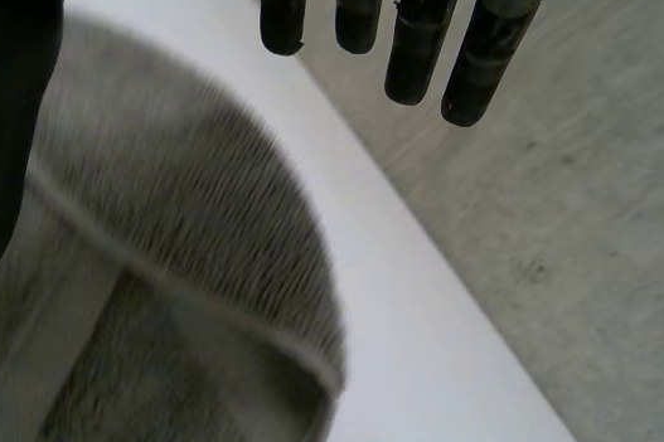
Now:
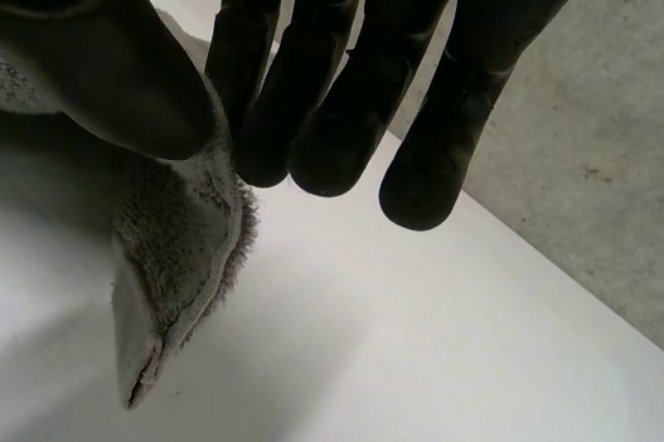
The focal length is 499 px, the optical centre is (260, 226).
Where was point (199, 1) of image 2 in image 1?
[303, 99]
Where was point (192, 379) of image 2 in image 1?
out of view
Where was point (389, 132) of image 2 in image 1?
[471, 297]
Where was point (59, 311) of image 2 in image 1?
out of view
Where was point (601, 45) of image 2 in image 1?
out of view
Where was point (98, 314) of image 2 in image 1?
out of view
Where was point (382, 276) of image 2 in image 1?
out of view
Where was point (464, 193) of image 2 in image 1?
[543, 399]
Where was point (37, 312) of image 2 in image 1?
out of view
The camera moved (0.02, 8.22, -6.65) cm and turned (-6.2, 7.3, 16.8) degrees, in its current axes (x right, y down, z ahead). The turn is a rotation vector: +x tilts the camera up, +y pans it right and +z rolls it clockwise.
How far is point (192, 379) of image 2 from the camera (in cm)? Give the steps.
Match in image 1: out of view, so can't triangulate
Estimated depth: about 18.4 cm
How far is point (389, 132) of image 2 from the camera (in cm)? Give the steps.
Match in image 1: (471, 297)
Lens distortion: small
Corrected for the turn = (471, 297) rotated by (6.2, -7.3, -16.8) degrees = (403, 190)
Parallax in y = 190 - 132 = 58 px
Pixels from centre = 190 - 226 = -36 px
Depth = (focal length * move down - pixels from centre * move ahead) / parallax = (499 * 8.22 - (-36) * (-6.65)) / 58 = (4101.78 - 239.4) / 58 = 3862.38 / 58 = 66.6 cm
